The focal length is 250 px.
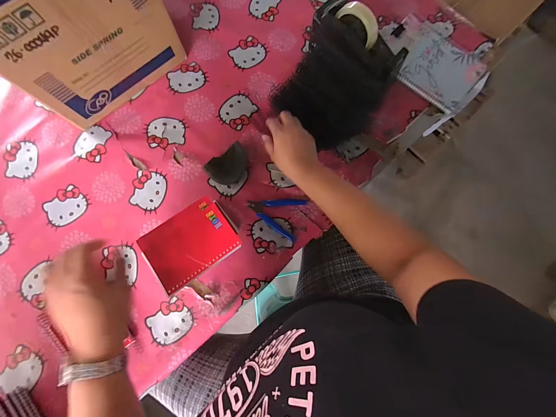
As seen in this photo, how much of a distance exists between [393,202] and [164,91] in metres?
1.106

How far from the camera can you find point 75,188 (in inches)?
20.44

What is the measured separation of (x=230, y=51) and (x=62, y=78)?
33.3cm

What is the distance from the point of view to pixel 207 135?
1.797 ft

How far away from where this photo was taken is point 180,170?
1.738 feet

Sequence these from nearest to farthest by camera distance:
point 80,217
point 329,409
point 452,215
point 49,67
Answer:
point 329,409
point 49,67
point 80,217
point 452,215

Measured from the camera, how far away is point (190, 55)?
0.580 m

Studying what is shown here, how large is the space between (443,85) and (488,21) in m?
0.513

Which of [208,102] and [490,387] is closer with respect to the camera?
[490,387]

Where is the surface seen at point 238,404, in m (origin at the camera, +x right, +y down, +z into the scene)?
(-0.037, 0.185, 0.238)

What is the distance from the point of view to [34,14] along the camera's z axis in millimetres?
348

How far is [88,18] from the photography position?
15.53 inches

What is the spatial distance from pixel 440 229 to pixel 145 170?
1.292 meters

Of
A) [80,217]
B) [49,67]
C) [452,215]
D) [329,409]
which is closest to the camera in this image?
[329,409]

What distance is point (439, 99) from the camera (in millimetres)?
553

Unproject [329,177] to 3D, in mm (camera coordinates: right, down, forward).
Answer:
(84, -50, 410)

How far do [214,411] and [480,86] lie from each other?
1181mm

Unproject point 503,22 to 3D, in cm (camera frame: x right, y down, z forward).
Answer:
(69.7, -57.5, 78.1)

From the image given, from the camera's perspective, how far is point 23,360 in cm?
45.5

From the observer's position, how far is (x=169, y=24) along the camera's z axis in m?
0.499

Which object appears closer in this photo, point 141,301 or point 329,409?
point 329,409

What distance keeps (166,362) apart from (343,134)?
0.561 m

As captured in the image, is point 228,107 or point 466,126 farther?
point 466,126
